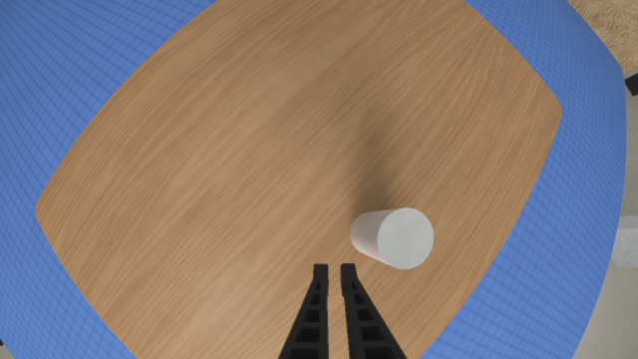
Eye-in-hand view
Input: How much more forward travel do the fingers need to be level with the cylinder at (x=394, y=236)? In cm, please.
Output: 0.9 cm
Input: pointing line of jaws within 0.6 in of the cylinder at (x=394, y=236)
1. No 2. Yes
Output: 1.
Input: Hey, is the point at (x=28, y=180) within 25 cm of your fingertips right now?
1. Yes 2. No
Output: 2.
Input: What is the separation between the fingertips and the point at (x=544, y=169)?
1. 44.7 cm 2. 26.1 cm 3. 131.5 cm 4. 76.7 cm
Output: 2.
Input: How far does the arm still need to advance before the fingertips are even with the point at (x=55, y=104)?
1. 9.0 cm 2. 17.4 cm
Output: 1.
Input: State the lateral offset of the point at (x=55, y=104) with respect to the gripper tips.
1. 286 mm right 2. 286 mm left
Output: 2.
